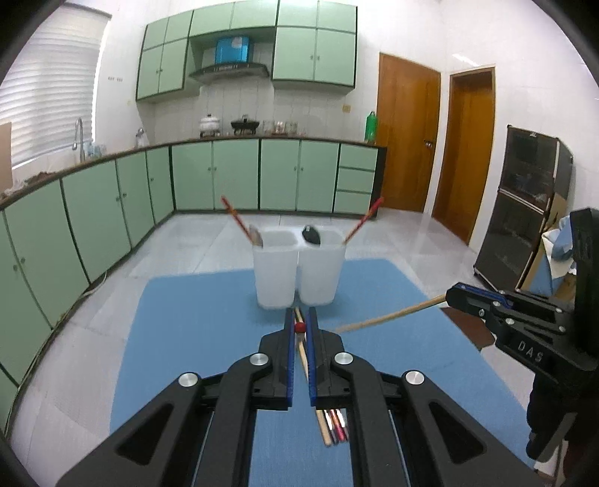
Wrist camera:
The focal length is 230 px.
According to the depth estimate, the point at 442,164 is 233 cm from the camera.
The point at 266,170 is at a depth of 205 cm.
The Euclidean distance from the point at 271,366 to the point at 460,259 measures 218 cm.
